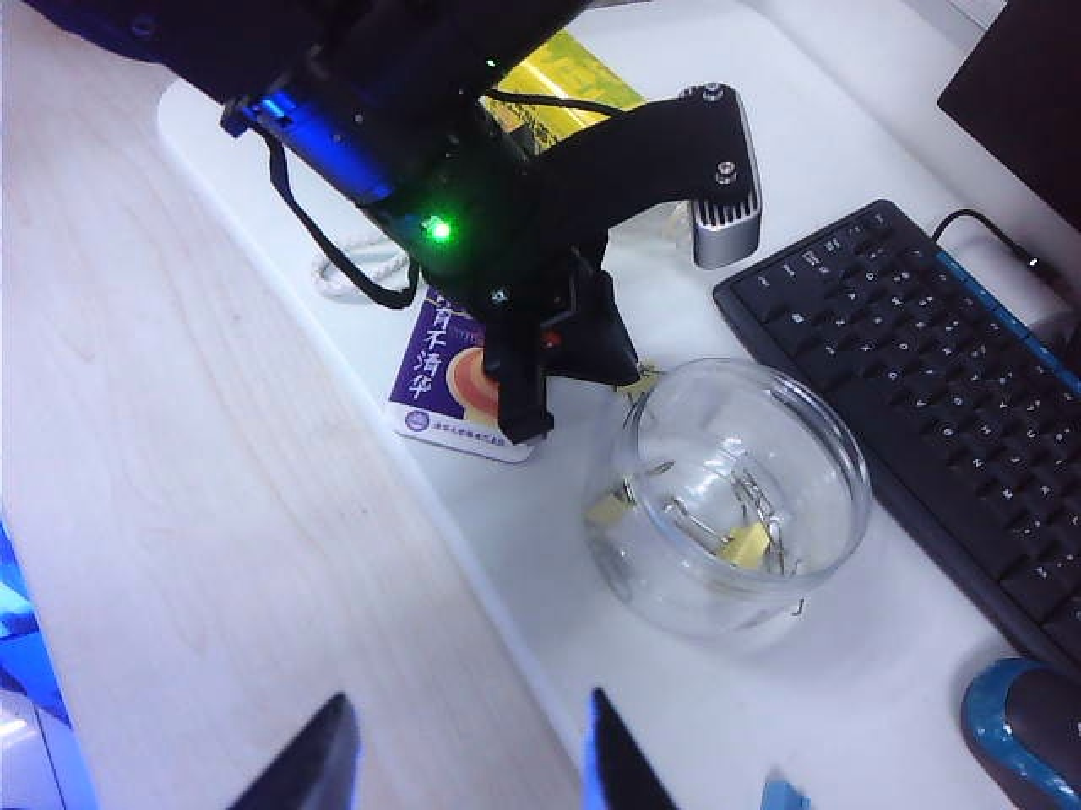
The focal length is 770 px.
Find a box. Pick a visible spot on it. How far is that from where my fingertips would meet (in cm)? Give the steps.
Where the fingertips would meet: pixel (478, 701), depth ≈ 9.6 cm
Box: pixel (745, 500), depth ≈ 36.3 cm
Forward = object depth - fingertip depth = 36.3 - 9.6 = 26.7 cm
Right of the fingertips ≈ 10.1 cm
Down from the fingertips ≈ 0.9 cm
Straight-line distance = √(forward² + right² + down²) = √(26.7² + 10.1² + 0.9²) = 28.6 cm
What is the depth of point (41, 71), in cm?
48.1
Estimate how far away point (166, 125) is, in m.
0.408
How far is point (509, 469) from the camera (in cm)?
34.4
